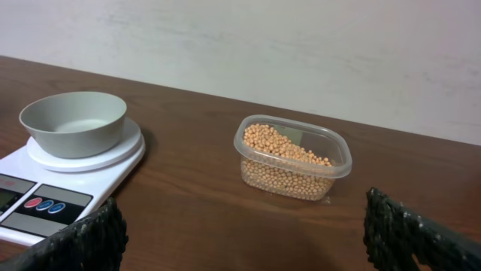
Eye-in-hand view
If the bowl near 72,120 must leave the photo by the nearest side, which way does it travel, left or right?

Left.

The scale near 55,188 would end up on which side, right or left, if the picture were turned through 180°?

Right.

